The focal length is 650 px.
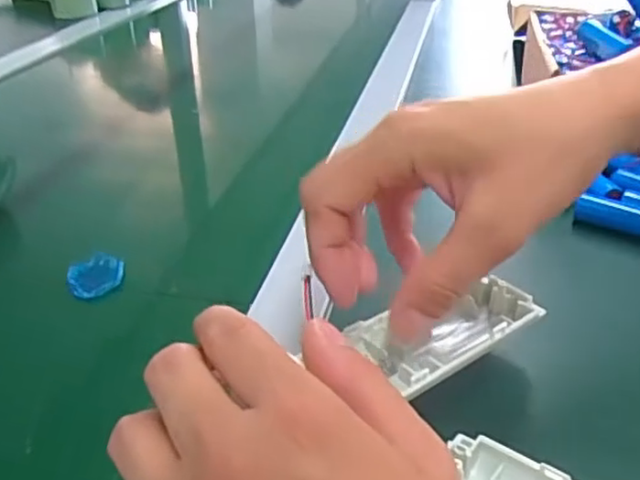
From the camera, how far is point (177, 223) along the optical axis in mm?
1681

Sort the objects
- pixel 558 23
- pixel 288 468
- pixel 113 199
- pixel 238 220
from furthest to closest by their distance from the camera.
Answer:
pixel 238 220 → pixel 113 199 → pixel 558 23 → pixel 288 468

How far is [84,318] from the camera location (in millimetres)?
1468

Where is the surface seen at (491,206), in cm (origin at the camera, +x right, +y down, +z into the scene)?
(6.3, -1.2, 23.9)

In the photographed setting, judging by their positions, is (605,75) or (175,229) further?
(175,229)

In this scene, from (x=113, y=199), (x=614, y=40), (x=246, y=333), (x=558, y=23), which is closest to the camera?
(x=246, y=333)

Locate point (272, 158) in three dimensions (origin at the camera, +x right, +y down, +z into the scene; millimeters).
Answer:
(-160, -276, 2187)

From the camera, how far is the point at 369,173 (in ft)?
0.82

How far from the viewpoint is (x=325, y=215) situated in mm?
257

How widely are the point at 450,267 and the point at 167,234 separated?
4.898 feet

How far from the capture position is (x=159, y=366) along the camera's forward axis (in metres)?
0.20

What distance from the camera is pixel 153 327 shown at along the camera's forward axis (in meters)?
1.60

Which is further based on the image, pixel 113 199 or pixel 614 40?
pixel 113 199

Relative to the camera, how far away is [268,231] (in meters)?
2.19

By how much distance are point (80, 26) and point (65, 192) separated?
2.066 feet

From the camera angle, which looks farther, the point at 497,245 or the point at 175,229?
the point at 175,229

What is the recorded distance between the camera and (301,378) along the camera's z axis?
190mm

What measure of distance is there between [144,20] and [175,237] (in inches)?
27.55

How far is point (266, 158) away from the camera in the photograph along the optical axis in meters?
2.17

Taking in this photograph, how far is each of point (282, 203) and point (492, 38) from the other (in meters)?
1.45

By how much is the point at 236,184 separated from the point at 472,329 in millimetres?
1917

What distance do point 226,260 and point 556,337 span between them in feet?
5.14

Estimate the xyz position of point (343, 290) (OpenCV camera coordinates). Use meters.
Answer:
(0.010, 0.021, 0.263)
